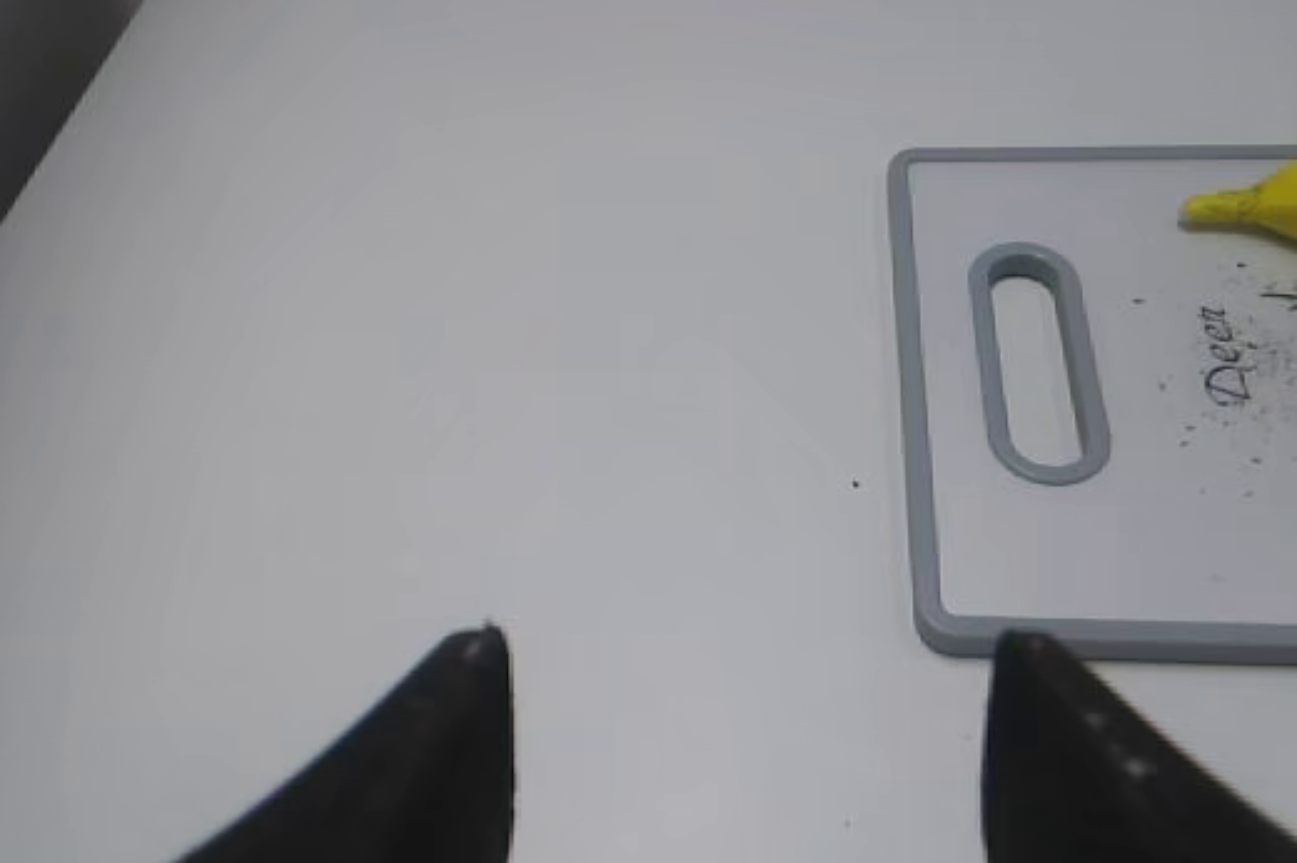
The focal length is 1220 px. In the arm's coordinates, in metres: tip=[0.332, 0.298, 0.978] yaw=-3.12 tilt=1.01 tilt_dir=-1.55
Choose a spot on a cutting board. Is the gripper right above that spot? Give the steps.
Cutting board: pixel (944, 410)
Where the gripper would land: below the picture
Error right in the picture ≈ 0.072 m
Error up in the picture ≈ 0.206 m
Picture right, in the arm's axes = (cos(yaw), sin(yaw)) = (cos(-3.12), sin(-3.12)) = (-1.000, -0.022)
Picture up, in the arm's axes = (-sin(yaw), cos(yaw)) = (0.022, -1.000)
Move = error right · picture right + error up · picture up = 0.072 · (-1.000, -0.022) + 0.206 · (0.022, -1.000) = (-0.067, -0.208) m
Target = tip + move = (0.332, 0.298) + (-0.067, -0.208) = (0.265, 0.090) m
Distance to move = √((-0.067)² + (-0.208)²) = 0.219 m
Lined up (within 0.02 m)? 0.219 ≥ 0.02, so no
